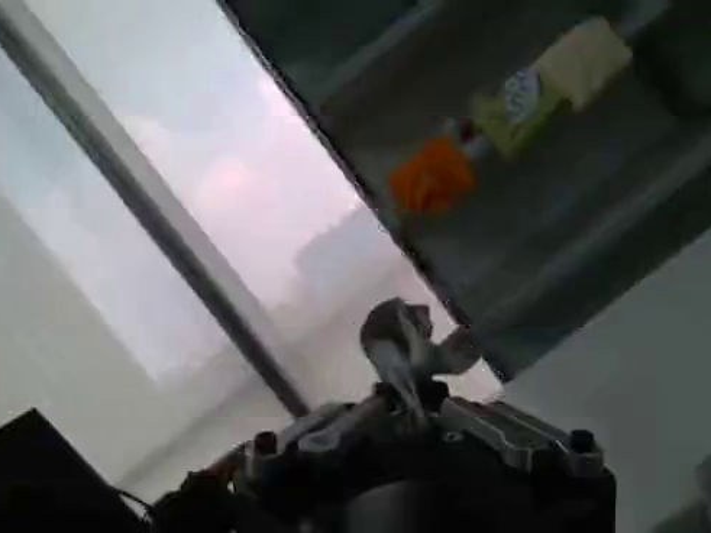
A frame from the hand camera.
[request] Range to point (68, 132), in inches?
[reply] 72.5 inches.
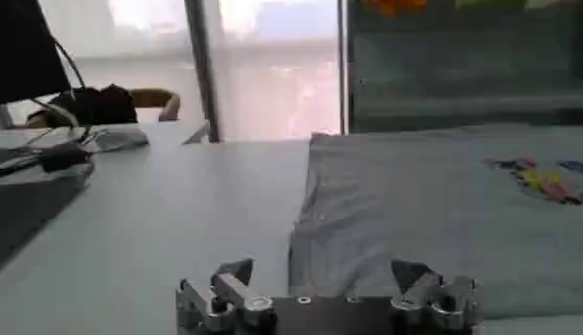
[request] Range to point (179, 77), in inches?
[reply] 72.6 inches.
